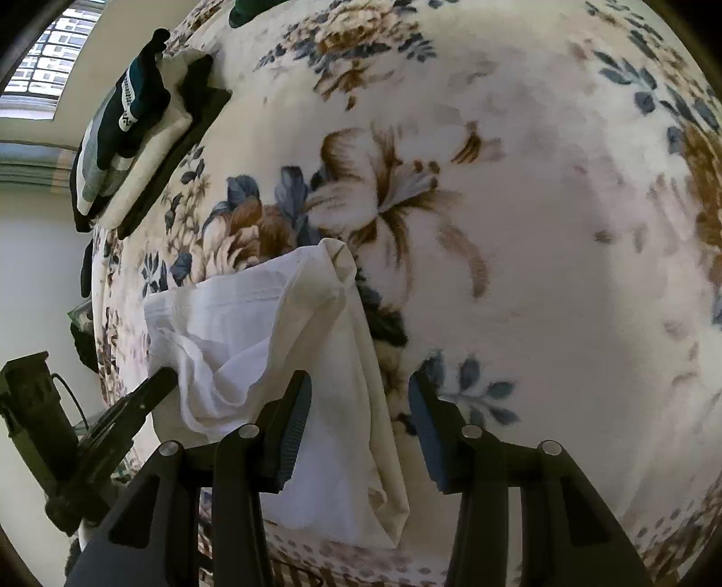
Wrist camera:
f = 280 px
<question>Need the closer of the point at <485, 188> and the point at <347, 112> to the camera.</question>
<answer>Looks like the point at <485, 188>.</answer>
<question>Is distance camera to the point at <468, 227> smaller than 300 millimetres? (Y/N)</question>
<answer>Y.</answer>
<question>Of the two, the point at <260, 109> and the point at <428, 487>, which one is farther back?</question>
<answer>The point at <260, 109> is deeper.</answer>
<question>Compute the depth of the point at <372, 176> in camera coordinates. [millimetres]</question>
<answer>The depth is 185 millimetres.</answer>
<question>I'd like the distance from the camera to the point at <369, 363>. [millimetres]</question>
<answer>About 171 millimetres.</answer>
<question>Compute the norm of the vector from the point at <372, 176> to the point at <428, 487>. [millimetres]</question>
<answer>About 222 millimetres apart.</answer>
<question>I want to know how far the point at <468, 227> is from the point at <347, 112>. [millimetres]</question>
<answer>143 millimetres</answer>
